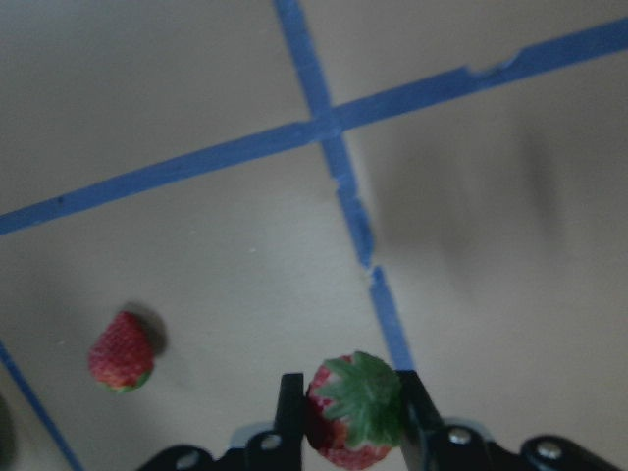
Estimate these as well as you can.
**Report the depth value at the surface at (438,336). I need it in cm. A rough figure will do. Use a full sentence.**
From the viewpoint of this photo, the surface at (438,336) is 20cm away.

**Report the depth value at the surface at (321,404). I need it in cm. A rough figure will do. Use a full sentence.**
From the viewpoint of this photo, the surface at (321,404) is 13cm away.

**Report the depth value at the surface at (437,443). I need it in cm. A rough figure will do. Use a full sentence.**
From the viewpoint of this photo, the surface at (437,443) is 11cm away.

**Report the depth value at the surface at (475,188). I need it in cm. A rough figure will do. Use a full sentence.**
From the viewpoint of this photo, the surface at (475,188) is 17cm away.

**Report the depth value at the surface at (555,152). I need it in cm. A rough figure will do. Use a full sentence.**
From the viewpoint of this photo, the surface at (555,152) is 16cm away.

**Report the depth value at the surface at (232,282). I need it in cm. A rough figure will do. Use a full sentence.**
From the viewpoint of this photo, the surface at (232,282) is 21cm away.

